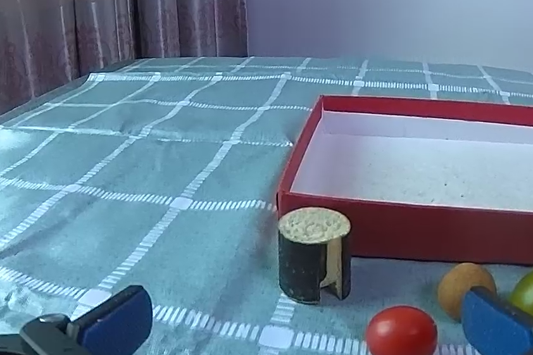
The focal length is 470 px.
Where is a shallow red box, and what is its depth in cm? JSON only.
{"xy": [452, 181], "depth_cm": 31.8}
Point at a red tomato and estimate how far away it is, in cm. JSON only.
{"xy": [400, 335], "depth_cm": 16.8}
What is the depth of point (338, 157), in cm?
36.1
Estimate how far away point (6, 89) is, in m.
0.770
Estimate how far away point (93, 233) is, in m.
0.260
